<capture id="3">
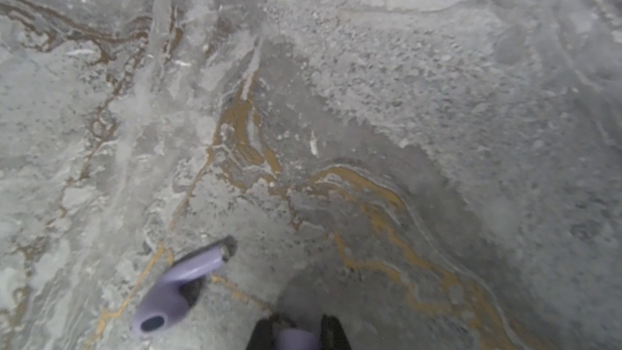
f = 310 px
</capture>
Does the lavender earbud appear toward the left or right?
Left
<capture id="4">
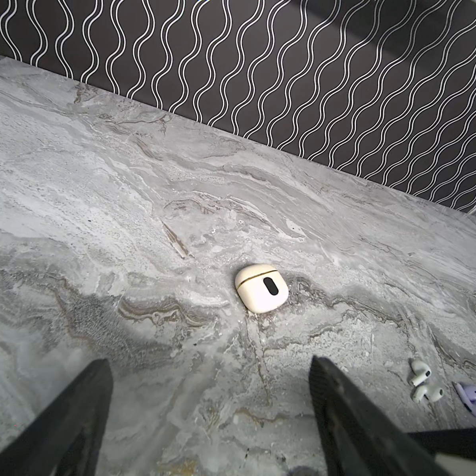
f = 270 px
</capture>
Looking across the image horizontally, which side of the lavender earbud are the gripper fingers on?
Left
